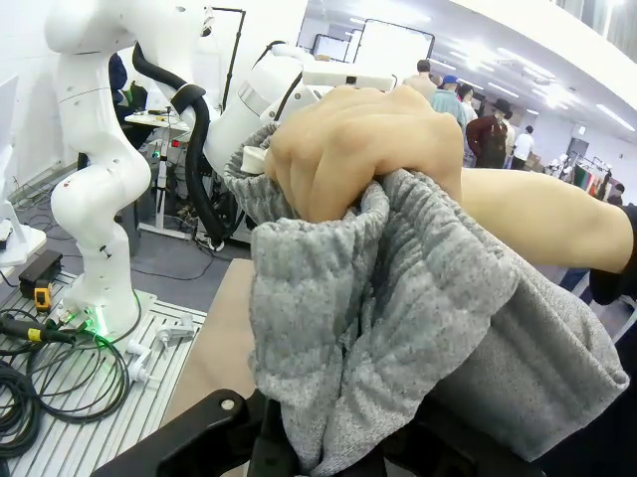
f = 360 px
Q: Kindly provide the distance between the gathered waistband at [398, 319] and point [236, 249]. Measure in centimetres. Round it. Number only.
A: 266
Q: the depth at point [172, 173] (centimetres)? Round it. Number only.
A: 261
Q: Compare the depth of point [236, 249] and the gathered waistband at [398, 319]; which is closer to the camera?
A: gathered waistband at [398, 319]
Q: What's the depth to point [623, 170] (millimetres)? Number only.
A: 4197
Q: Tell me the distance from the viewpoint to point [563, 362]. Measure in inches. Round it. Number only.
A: 3
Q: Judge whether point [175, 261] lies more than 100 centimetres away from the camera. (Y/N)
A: Y
